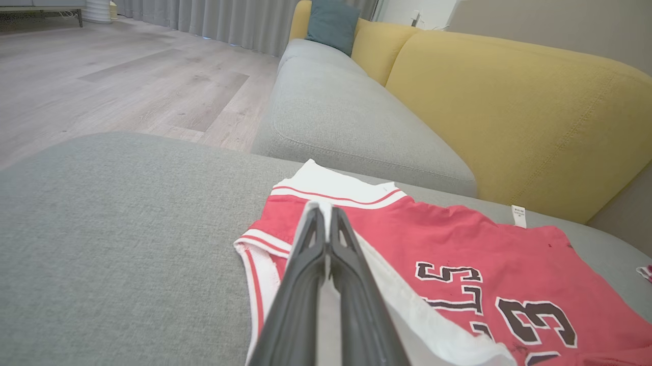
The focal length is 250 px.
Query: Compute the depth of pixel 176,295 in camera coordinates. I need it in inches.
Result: ~6.3 in.
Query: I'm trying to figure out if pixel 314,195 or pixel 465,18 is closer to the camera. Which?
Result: Pixel 314,195.
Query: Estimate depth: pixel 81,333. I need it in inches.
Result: ~5.1 in.
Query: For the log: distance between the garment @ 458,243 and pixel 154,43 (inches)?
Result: ~113.9 in.
